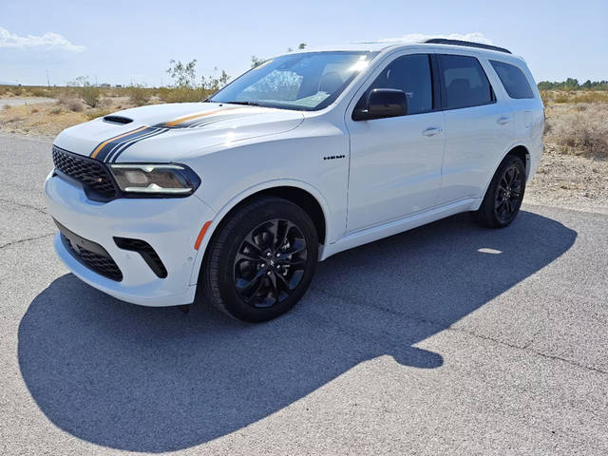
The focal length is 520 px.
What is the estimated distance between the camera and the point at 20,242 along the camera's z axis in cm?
493

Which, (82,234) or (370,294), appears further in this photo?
(370,294)

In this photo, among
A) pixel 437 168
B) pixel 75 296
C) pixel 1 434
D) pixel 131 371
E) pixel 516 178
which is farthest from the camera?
pixel 516 178

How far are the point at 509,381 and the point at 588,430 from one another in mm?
471

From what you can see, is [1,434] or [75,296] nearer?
[1,434]

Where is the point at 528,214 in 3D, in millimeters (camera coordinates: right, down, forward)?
(2824, -173, 6516)

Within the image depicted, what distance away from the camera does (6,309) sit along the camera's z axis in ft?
11.9

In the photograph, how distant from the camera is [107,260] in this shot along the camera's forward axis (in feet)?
10.4

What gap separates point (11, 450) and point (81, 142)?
6.03 feet

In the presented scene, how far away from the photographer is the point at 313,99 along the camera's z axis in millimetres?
3850

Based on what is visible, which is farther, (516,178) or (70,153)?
(516,178)

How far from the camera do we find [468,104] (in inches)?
191

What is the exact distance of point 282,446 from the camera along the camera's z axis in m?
2.35

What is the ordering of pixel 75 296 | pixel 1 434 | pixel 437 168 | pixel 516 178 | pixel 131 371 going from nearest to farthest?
pixel 1 434
pixel 131 371
pixel 75 296
pixel 437 168
pixel 516 178

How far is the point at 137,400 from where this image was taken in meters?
2.67

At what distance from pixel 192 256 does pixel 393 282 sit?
1862 millimetres

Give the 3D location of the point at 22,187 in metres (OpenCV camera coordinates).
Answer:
(-3.90, -0.56, 7.18)

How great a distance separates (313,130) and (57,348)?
6.94ft

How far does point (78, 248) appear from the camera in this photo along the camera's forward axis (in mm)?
3459

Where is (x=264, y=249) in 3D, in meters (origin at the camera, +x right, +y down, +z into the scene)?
(-0.26, 0.14, 3.38)

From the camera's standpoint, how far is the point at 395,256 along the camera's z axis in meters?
4.85

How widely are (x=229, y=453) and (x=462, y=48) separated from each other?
4192mm

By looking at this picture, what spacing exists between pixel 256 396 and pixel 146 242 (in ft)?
3.41
